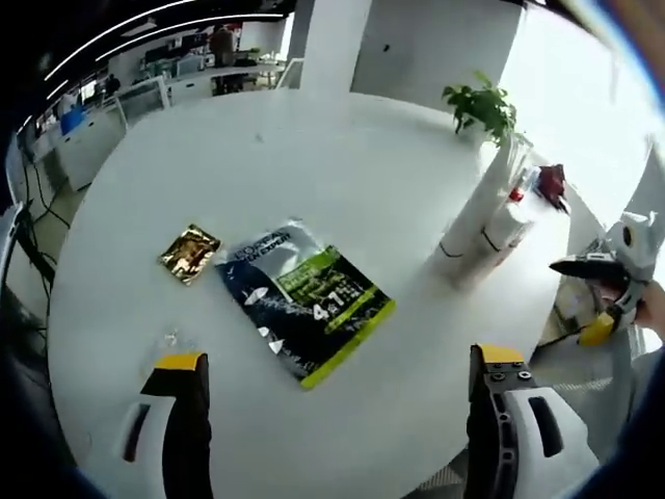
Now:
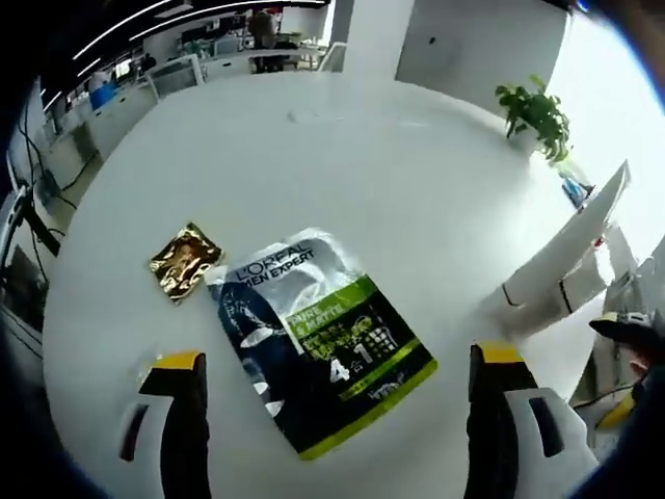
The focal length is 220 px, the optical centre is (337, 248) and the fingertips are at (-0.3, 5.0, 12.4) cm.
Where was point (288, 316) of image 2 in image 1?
[278, 277]
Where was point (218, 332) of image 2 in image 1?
[226, 298]
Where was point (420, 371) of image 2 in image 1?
[382, 309]
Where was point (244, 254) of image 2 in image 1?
[239, 241]
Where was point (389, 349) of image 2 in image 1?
[355, 295]
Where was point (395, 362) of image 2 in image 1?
[361, 303]
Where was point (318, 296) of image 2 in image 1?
[297, 263]
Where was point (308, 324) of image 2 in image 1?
[292, 282]
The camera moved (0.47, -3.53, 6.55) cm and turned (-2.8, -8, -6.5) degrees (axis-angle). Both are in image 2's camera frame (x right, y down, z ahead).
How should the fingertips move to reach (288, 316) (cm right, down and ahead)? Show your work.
Match in image 1: (278, 277)
Lens distortion: small
With the camera's turn undone = (278, 277) rotated by (2.8, 8, 6.5) degrees = (308, 261)
Shift in y = 261 - 316 = -55 px
Pixels from centre = 261 - 248 = 13 px
Depth = (focal length * move down - pixels from centre * move ahead) / shift = (220 * (-3.53) - 13 * 6.55) / (-55) = (-776.6 - 85.15) / (-55) = -861.75 / (-55) = 15.7 cm
Right of the camera ~ -3.6 cm
Down from the camera ~ 5.0 cm
From the fingertips = (right, down, depth) - fingertips = (-3.6, 5.0, 15.7) - (-0.3, 5.0, 12.4) = (-3.3, 0.0, 3.3) cm
Would the fingertips close on that exact spot? no
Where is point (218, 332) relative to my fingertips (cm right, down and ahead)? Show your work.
Match in image 1: (226, 298)
Lens distortion: too large to triangulate
Estimated depth ~ 13.6 cm
Right of the camera ~ -8.7 cm
Down from the camera ~ 6.1 cm
From the fingertips = (right, down, depth) - fingertips = (-8.7, 6.1, 13.6) - (-0.3, 5.0, 12.4) = (-8.4, 1.1, 1.2) cm
Would the fingertips close on that exact spot? no
